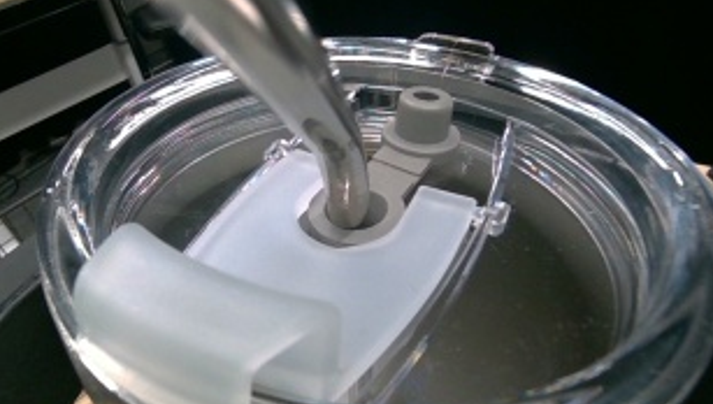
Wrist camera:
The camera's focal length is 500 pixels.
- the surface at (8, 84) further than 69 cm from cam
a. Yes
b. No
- a. Yes
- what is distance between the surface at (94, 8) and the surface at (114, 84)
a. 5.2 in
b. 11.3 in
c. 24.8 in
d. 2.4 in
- b. 11.3 in
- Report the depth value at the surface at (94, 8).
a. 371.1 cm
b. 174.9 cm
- b. 174.9 cm
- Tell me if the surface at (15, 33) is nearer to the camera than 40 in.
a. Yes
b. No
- b. No
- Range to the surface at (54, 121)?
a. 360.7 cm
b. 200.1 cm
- b. 200.1 cm
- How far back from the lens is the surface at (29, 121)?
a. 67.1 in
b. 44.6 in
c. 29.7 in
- a. 67.1 in
